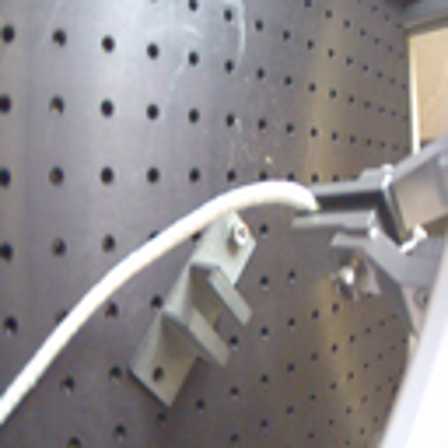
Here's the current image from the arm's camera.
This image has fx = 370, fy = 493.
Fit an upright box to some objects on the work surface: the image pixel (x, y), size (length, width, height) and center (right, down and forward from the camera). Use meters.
- gray metal bracket: [183, 330]; [0.087, 0.031, 0.029]; [-0.009, 0.033, 0.189] m

